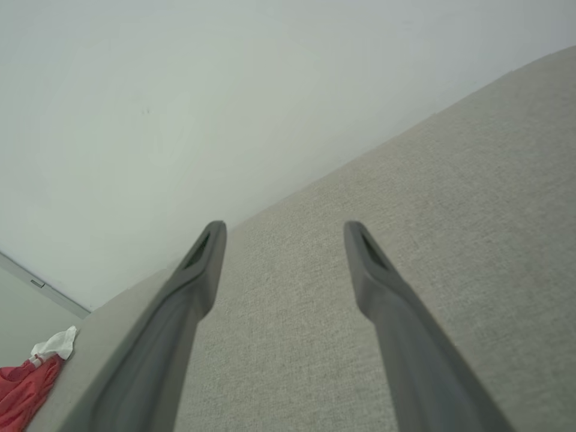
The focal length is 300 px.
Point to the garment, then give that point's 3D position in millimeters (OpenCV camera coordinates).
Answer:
[15,390], at (-415, 267, 418)

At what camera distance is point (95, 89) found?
0.574 m

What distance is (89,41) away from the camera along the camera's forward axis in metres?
0.526

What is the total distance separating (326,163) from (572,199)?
460 mm

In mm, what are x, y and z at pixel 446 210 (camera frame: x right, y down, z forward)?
(141, -5, 263)

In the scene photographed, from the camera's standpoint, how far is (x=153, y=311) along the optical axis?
0.072m

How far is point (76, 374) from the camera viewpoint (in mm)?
446

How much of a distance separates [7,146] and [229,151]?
525 millimetres

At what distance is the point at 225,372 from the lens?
0.271 m

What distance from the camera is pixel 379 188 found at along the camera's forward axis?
347 mm

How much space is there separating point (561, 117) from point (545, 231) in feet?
0.475

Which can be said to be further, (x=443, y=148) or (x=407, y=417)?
(x=443, y=148)

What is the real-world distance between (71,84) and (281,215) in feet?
1.705

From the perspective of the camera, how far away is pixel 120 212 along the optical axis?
73.3 cm

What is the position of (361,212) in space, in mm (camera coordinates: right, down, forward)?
(82, -4, 330)

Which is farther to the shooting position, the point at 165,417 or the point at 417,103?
the point at 417,103

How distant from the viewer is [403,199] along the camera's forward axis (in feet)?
1.006

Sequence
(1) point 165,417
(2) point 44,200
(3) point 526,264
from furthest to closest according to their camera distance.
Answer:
(2) point 44,200
(3) point 526,264
(1) point 165,417
